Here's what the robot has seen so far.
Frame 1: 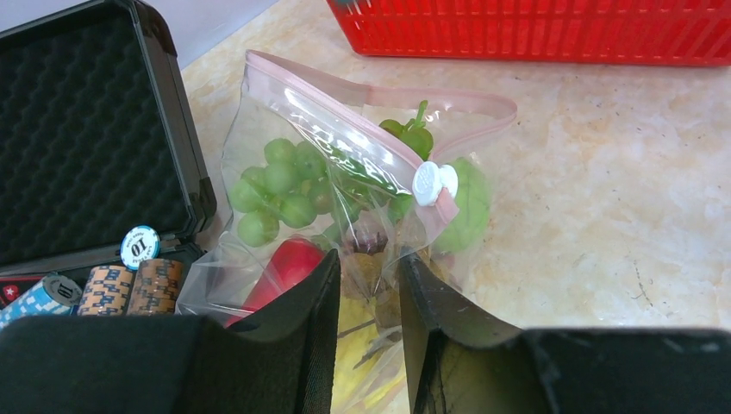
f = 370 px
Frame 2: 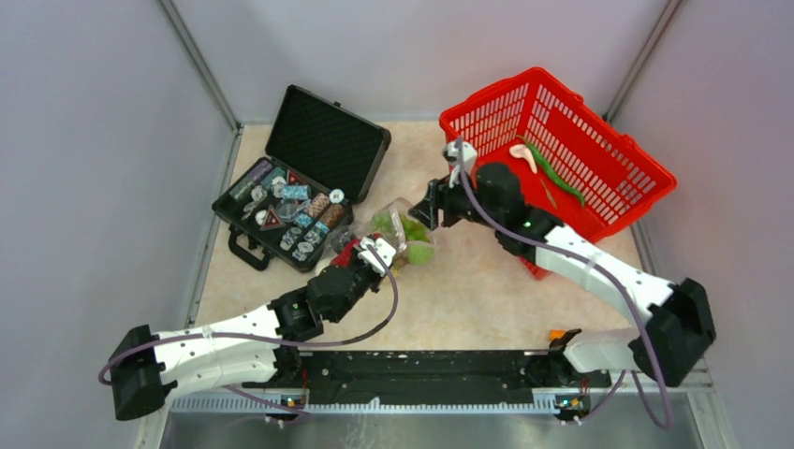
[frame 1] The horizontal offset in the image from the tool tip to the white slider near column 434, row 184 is 2 cm to the right.
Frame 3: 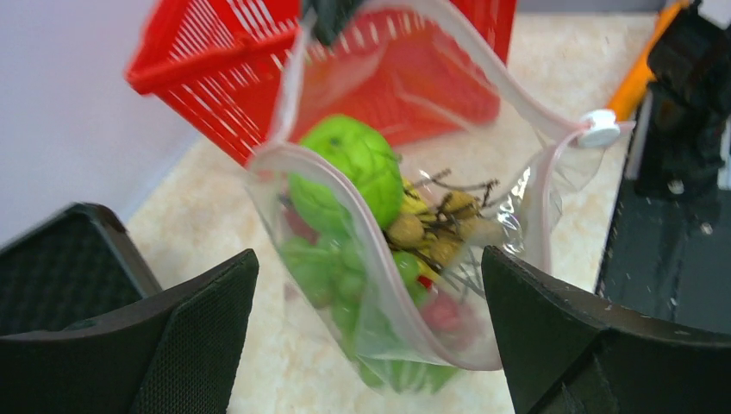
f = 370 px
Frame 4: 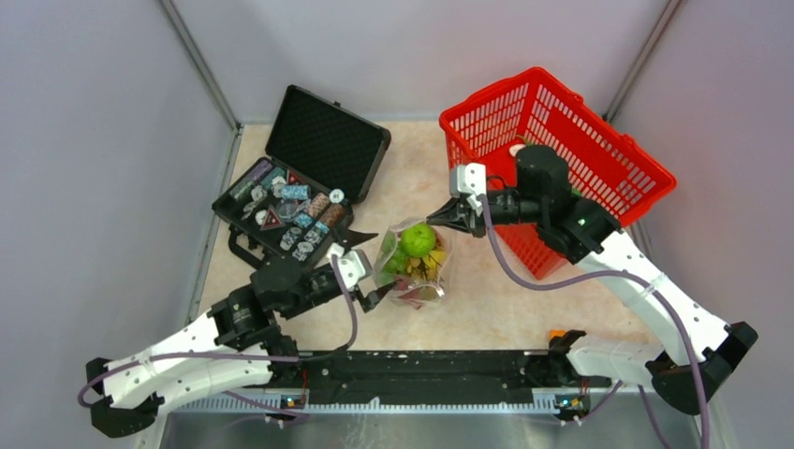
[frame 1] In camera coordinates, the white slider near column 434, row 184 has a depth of 14 cm.
